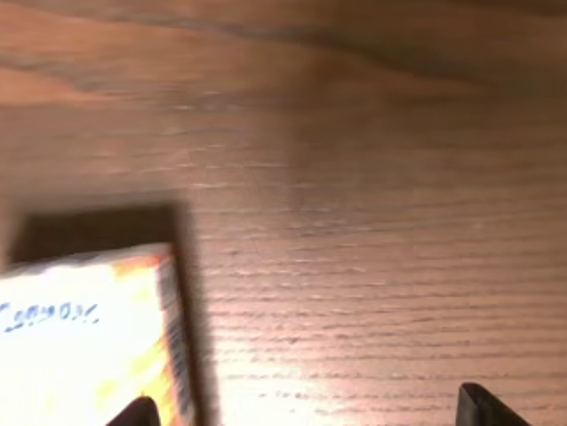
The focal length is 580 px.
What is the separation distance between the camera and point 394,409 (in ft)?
0.555

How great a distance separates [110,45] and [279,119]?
51mm

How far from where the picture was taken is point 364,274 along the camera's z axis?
0.540 feet

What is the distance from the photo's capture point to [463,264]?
163 mm

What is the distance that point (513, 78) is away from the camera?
0.156 m

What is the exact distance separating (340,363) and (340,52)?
0.292 feet

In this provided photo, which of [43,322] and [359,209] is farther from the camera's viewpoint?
[359,209]

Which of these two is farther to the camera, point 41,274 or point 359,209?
point 359,209

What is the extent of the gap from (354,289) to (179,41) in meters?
0.085

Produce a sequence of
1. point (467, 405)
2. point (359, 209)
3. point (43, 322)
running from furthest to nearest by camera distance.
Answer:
point (359, 209) > point (43, 322) > point (467, 405)

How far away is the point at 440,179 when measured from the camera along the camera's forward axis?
6.32 inches

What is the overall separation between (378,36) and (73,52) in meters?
0.085

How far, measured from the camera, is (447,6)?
0.509 ft

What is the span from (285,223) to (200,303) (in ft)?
0.113

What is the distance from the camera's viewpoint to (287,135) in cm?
16.1

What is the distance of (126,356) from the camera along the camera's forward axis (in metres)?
0.141

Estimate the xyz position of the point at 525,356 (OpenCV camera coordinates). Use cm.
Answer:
(7.1, 4.2, 16.5)

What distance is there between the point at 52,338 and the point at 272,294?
0.197 ft

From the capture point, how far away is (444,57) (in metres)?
0.157

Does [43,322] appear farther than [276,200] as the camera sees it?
No

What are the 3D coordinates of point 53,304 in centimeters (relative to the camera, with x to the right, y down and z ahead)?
(-5.6, 2.2, 14.0)

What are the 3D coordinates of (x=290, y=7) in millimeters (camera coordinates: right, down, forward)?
(2, -56, 157)

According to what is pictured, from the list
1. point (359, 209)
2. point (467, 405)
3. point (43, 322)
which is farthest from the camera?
point (359, 209)
